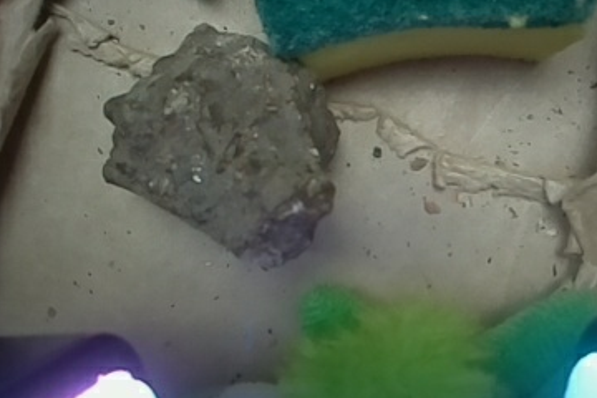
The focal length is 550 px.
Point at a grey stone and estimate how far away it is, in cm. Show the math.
Position in the image: (226, 135)
Opposite edges: (183, 218), (274, 58)
Span in pixels = sqrt((274 - 183)**2 + (218 - 58)**2) = 184 px
Actual span ~ 2.8 cm
Distance = focal length * actual span / span in pixels = 550 * 2.8 / 184 = 8.4 cm
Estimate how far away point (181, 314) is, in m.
0.102
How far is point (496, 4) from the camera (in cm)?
8.0
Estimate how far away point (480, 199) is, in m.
0.106
